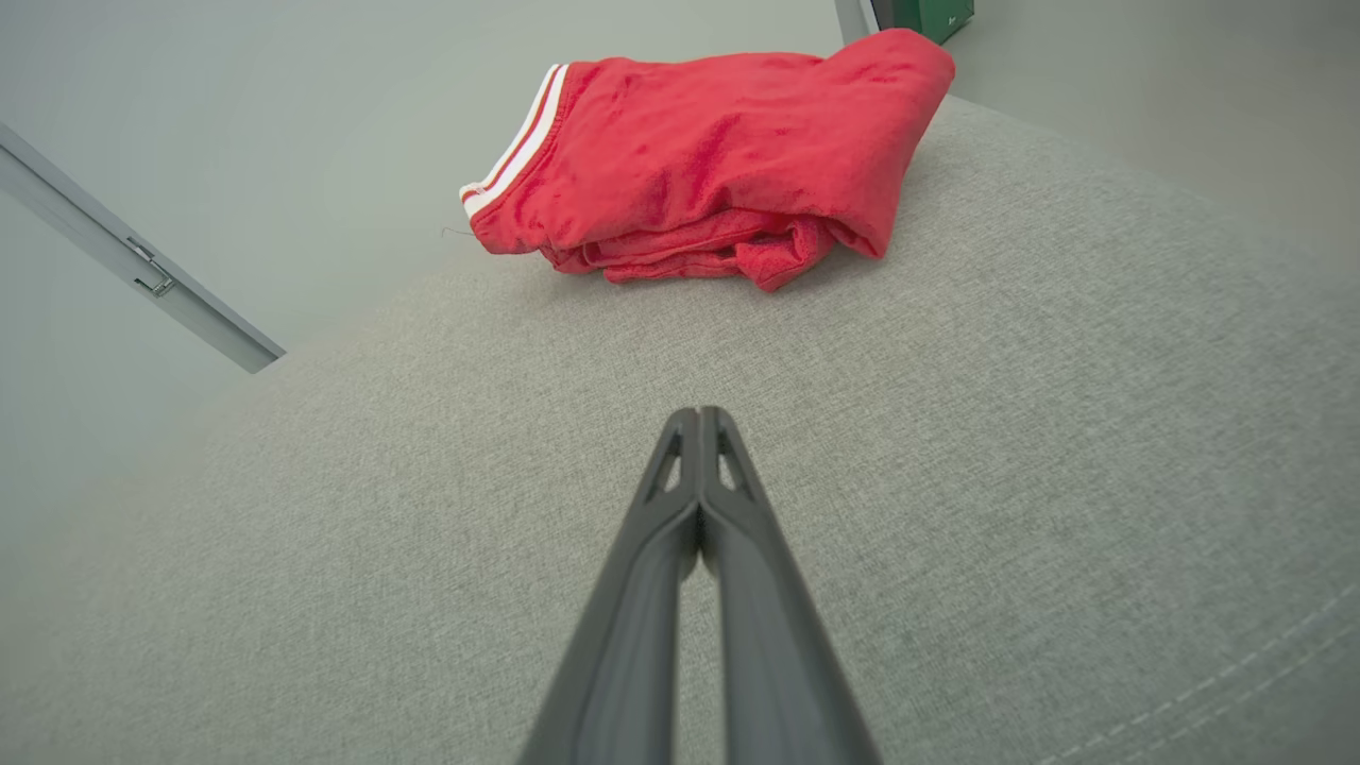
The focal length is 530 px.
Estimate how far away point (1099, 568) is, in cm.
13.2
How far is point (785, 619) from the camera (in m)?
0.061
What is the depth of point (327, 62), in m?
0.564
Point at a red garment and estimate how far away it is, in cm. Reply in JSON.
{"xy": [701, 168], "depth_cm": 22.0}
